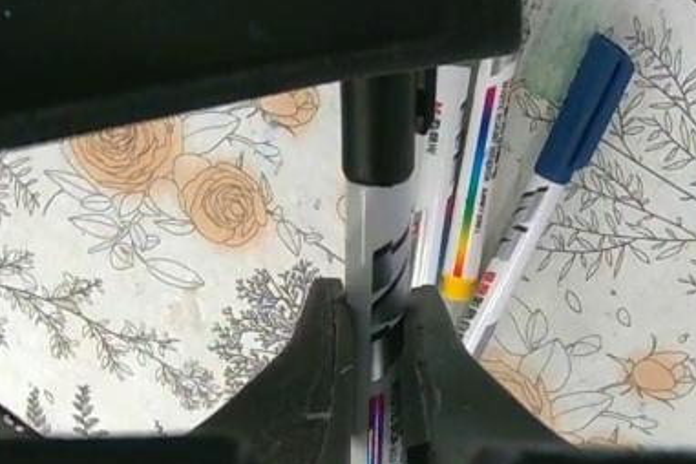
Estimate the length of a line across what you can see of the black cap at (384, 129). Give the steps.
True size ≈ 1.1 cm
Endpoints: (342, 129), (415, 129)
Size in pixels = 415 − 342 = 73 px
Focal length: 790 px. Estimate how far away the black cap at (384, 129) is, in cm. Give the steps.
Distance = focal length × true size / size in pixels = 790 × 1.1 / 73 = 11.9 cm
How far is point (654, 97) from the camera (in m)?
0.221
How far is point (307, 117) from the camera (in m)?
0.239
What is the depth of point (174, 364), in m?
0.266
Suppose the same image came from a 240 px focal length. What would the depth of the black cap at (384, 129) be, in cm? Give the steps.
Distance = focal length × true size / size in pixels = 240 × 1.1 / 73 = 3.6 cm
